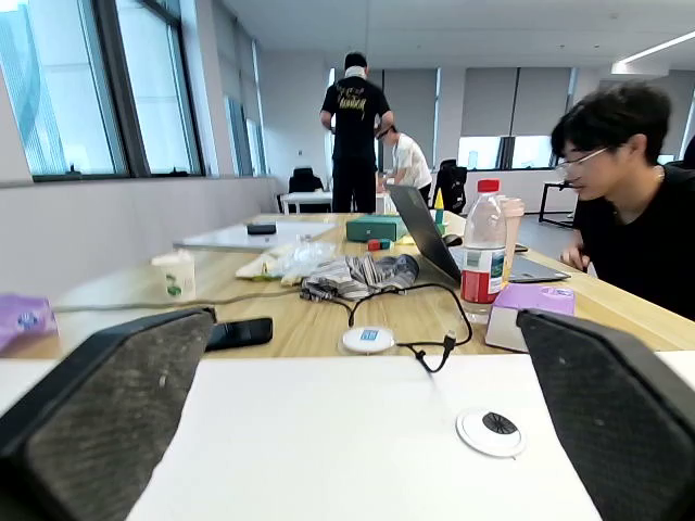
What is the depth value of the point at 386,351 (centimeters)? 44.8 cm
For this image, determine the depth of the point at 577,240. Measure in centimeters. 104.9 cm
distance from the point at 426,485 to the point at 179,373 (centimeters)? 24.1 cm
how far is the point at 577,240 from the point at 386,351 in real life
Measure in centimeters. 92.3 cm
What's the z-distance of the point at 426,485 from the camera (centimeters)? 25.6 cm
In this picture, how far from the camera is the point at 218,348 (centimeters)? 47.0 cm
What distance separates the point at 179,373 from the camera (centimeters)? 8.1 cm
